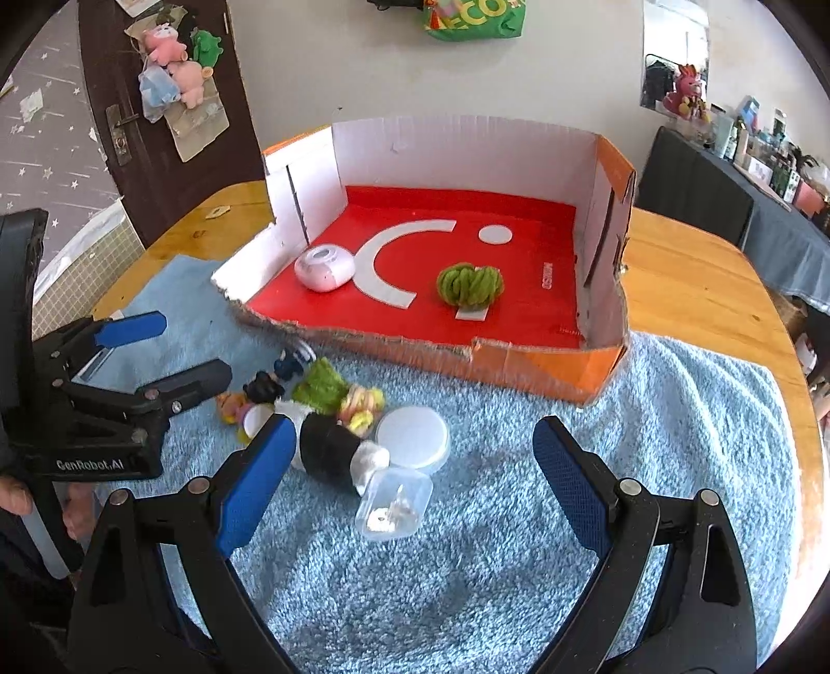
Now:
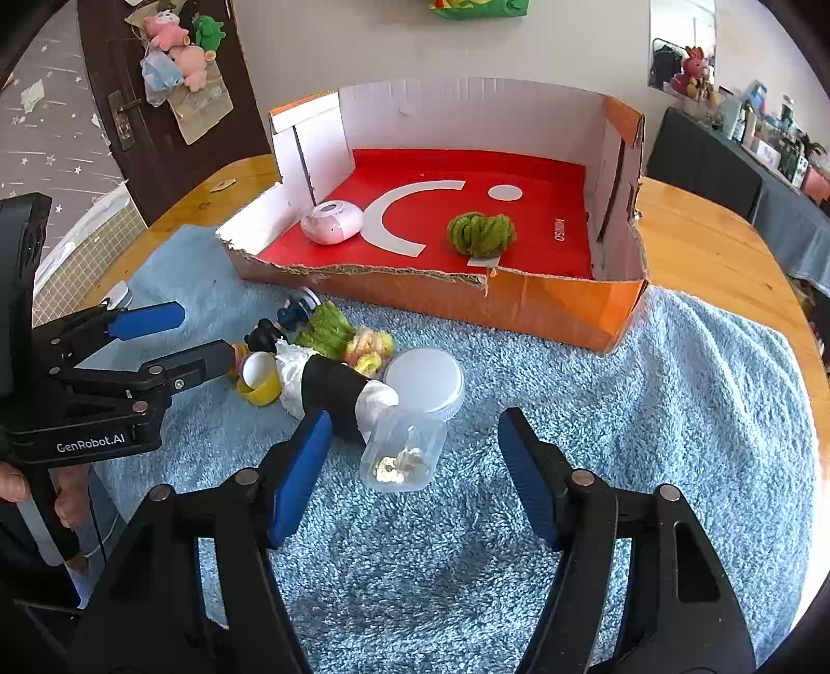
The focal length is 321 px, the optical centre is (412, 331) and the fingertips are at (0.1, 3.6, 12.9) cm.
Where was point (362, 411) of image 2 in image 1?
[356, 470]
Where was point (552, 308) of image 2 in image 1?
[534, 368]
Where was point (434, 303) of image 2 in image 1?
[423, 359]
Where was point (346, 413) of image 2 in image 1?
[342, 468]
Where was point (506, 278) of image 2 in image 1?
[489, 350]
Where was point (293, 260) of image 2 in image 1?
[288, 313]
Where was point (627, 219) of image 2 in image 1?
[613, 272]
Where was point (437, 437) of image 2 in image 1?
[424, 490]
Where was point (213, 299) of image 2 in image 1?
[211, 341]
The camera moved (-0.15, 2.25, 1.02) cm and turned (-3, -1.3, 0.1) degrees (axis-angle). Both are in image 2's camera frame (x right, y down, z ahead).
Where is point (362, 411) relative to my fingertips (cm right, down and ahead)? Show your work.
In image 1: (356, 470)
Lens distortion: too large to triangulate
Estimated depth: about 12.5 cm
Right of the camera = (x - centre x) * depth / focal length = (362 - 412) * 12.5 / 321 = -1.9 cm
Down from the camera = (y - centre y) * depth / focal length = (411 - 331) * 12.5 / 321 = 3.1 cm
Offset = (right, down, depth) - fingertips = (-1.9, 3.1, 12.5) - (0.1, 3.6, 12.9) = (-2.0, -0.5, -0.4) cm
Between the fingers? maybe
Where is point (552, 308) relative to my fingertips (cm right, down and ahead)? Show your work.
In image 1: (534, 368)
Lens distortion: too large to triangulate
Estimated depth: about 13.7 cm
Right of the camera: about 6.4 cm
Down from the camera: about -1.0 cm
Offset = (right, down, depth) - fingertips = (6.4, -1.0, 13.7) - (0.1, 3.6, 12.9) = (6.3, -4.6, 0.8) cm
Between the fingers? no
